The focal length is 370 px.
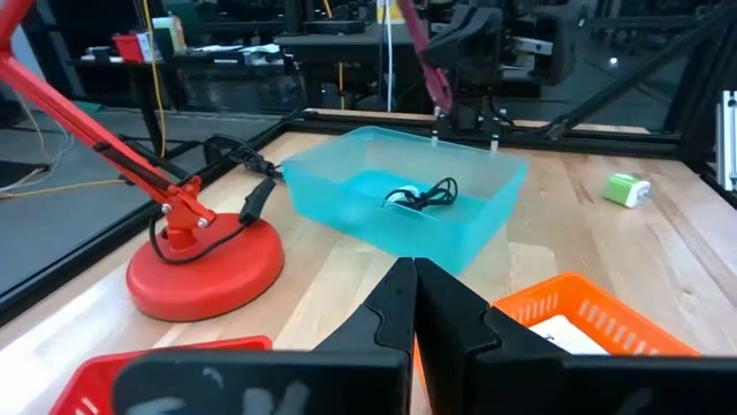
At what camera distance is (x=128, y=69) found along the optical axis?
85.32 inches

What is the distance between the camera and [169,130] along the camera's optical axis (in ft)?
11.03

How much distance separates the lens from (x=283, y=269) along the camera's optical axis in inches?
15.15

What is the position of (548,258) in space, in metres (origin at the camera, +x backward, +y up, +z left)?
(-0.394, -0.050, -0.188)

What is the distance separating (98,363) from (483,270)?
0.32 metres

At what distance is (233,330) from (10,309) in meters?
0.20

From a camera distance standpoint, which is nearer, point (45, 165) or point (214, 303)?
point (214, 303)

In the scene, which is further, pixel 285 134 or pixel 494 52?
pixel 285 134

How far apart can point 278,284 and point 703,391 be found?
35.7cm

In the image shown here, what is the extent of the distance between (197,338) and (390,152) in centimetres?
36.9

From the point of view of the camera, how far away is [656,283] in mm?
358

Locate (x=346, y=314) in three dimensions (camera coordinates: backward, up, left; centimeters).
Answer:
(-33.0, -9.1, 2.3)

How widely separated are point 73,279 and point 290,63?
2.926 ft

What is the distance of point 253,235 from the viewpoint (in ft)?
1.28

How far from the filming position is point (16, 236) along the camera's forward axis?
1.89 metres

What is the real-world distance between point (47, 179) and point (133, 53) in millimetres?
1213

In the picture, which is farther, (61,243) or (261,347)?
(61,243)

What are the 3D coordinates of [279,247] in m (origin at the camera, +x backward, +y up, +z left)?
(-0.386, -0.037, 0.096)

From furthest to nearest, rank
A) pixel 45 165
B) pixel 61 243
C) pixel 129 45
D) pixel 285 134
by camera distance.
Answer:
pixel 45 165 > pixel 129 45 > pixel 61 243 > pixel 285 134

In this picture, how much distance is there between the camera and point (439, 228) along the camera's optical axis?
0.35 meters

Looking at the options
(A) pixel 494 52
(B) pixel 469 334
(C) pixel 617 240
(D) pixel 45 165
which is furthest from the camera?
(D) pixel 45 165

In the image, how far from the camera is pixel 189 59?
1.99 m

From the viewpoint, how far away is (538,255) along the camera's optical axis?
0.40 metres
